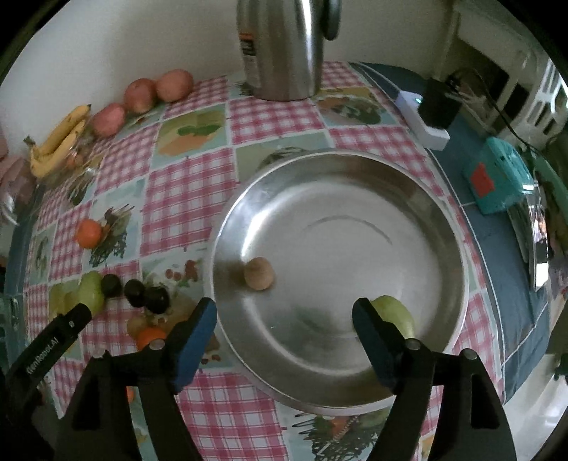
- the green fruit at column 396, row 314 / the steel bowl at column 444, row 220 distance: 10.8 centimetres
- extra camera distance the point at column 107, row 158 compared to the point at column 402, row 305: 12.8 centimetres
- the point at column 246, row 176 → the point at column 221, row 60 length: 31.5 centimetres
